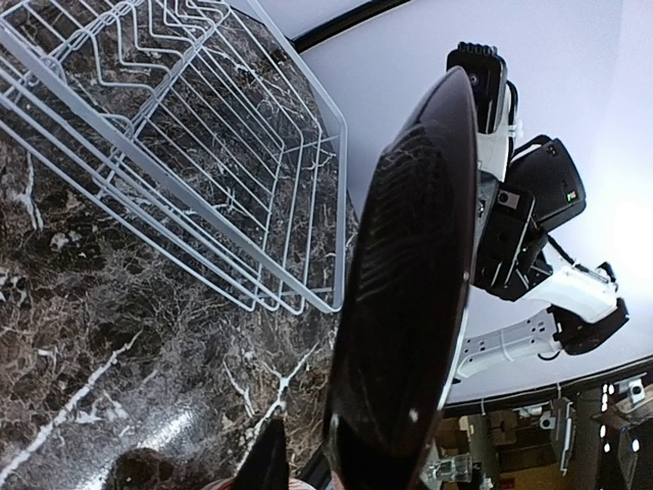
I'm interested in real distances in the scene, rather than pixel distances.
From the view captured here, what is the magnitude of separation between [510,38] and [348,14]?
382 millimetres

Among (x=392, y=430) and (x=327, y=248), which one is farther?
(x=327, y=248)

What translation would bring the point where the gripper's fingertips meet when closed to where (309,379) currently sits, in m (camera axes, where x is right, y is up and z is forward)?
(-0.013, -0.122, 0.351)

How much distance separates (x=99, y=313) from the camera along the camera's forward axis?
229mm

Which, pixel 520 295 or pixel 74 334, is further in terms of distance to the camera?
pixel 520 295

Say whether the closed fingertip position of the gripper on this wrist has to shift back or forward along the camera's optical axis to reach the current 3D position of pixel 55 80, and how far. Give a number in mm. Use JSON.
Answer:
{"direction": "forward", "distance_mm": 32}

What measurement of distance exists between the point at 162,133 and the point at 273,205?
7.60 inches

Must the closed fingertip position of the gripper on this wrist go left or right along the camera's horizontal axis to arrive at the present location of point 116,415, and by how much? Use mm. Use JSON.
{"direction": "left", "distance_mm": 154}

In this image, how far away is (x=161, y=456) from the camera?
0.761ft

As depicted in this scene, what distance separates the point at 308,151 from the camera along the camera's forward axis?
2.057 feet

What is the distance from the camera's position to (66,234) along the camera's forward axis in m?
0.219

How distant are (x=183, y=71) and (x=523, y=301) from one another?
0.811 metres

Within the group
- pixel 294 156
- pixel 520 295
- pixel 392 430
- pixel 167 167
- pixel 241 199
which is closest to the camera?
pixel 392 430

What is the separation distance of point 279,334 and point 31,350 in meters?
0.286

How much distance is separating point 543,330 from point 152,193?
55.6cm

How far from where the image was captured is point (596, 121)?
1.811 feet

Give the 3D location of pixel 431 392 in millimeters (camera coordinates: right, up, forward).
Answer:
(24, -31, 67)

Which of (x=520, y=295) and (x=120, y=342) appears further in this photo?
(x=520, y=295)

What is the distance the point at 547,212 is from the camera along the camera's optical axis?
0.242 metres

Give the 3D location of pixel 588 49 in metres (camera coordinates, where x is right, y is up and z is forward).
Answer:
(0.591, 0.430, 0.519)

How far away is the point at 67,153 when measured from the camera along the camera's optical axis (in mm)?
222

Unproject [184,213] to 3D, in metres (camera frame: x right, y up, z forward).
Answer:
(-0.133, 0.032, 0.331)

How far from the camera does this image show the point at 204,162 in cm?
38.0

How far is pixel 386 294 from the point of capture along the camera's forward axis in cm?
8.4

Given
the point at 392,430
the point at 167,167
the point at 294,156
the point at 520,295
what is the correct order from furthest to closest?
1. the point at 294,156
2. the point at 167,167
3. the point at 520,295
4. the point at 392,430

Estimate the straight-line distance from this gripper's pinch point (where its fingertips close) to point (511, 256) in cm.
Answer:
16.9

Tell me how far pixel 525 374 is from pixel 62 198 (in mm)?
936
